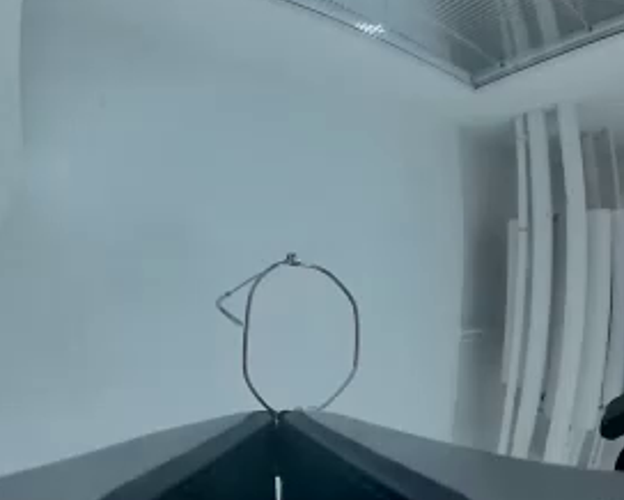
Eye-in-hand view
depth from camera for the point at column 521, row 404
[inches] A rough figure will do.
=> 52 in.
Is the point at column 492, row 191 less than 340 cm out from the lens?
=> Yes.
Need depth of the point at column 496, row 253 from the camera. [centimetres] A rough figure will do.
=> 170 cm.
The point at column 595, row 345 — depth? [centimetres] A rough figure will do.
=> 117 cm.
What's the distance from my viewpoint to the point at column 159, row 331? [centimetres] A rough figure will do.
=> 92 cm.
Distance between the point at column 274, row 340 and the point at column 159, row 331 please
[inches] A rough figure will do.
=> 14 in.
